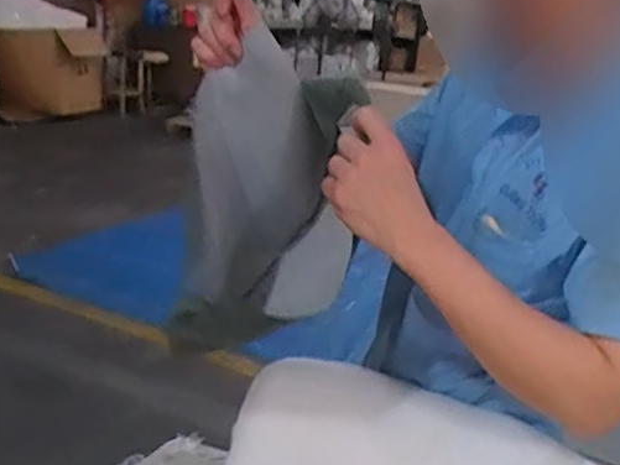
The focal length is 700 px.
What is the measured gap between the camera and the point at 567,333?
686mm

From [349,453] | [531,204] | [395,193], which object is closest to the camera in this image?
[395,193]

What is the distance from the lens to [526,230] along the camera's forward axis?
761 millimetres

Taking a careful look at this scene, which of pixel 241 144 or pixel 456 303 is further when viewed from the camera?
pixel 241 144

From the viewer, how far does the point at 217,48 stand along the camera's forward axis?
0.856 meters

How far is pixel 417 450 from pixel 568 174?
356 millimetres

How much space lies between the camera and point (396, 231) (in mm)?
684

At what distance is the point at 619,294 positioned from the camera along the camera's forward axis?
71.1 cm

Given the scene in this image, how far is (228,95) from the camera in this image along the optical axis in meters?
0.845

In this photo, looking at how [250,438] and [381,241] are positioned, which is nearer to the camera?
[381,241]

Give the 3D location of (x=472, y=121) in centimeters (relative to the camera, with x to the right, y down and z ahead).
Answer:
(20.0, -13.6, 88.4)

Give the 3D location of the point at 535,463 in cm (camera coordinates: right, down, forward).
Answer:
(25.0, 25.6, 77.0)

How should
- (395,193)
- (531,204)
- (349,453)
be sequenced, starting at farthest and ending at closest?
1. (349,453)
2. (531,204)
3. (395,193)

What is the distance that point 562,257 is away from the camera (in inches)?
28.91

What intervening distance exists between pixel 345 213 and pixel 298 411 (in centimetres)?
31.1

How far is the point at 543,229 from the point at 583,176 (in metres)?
0.068

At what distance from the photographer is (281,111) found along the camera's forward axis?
2.872ft

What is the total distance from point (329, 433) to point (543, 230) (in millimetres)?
353

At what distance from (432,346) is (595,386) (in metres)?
0.219

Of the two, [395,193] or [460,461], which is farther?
[460,461]

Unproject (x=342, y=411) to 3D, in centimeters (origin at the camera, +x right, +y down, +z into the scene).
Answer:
(4.0, 22.2, 85.8)

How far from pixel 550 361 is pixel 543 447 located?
0.438 ft

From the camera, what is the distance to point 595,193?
0.731m
